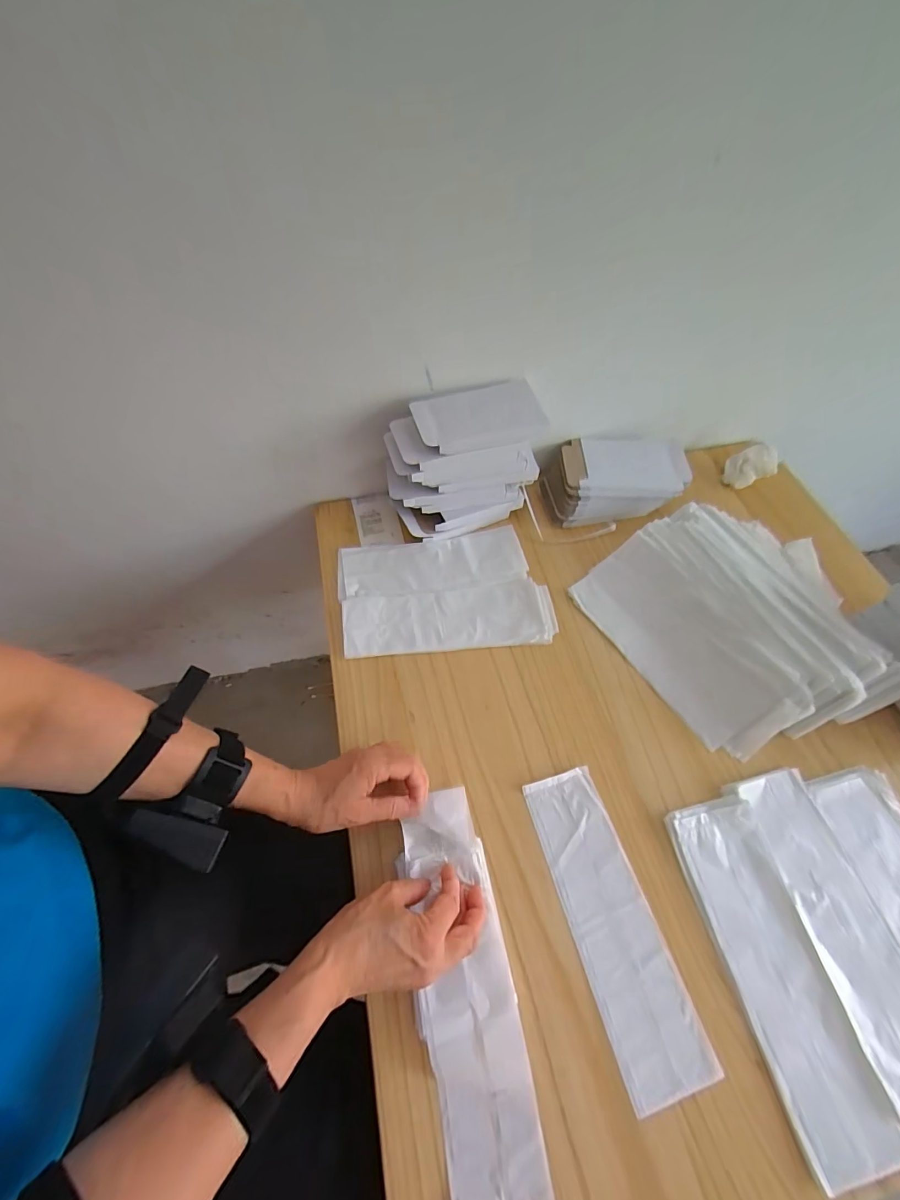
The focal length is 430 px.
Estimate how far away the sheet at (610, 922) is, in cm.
40.6
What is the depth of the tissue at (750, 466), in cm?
68.6
